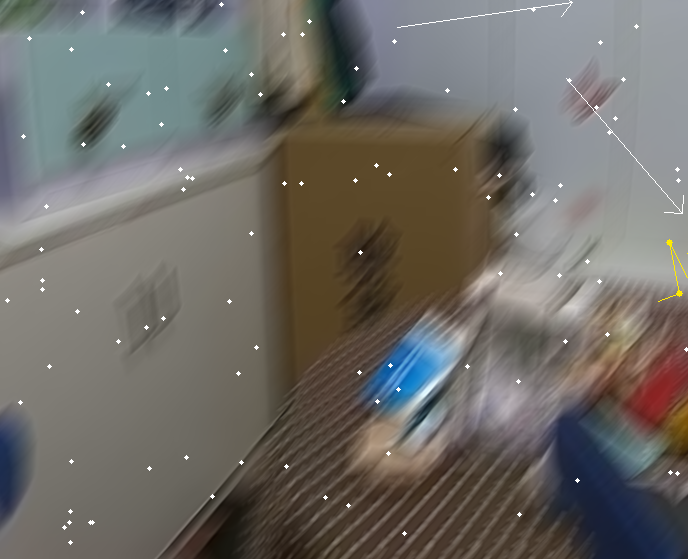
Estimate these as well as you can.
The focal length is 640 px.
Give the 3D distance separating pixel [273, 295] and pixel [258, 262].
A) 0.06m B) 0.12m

B) 0.12m

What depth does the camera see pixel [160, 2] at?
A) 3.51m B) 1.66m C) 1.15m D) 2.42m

C) 1.15m

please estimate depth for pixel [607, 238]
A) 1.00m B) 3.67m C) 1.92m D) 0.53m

C) 1.92m

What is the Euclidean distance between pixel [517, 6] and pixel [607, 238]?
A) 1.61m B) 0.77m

B) 0.77m

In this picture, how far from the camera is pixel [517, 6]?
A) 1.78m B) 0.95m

A) 1.78m

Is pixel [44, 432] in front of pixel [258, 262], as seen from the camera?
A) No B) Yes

B) Yes

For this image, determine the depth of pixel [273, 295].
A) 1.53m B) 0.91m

A) 1.53m

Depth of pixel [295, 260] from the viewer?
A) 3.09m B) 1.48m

B) 1.48m

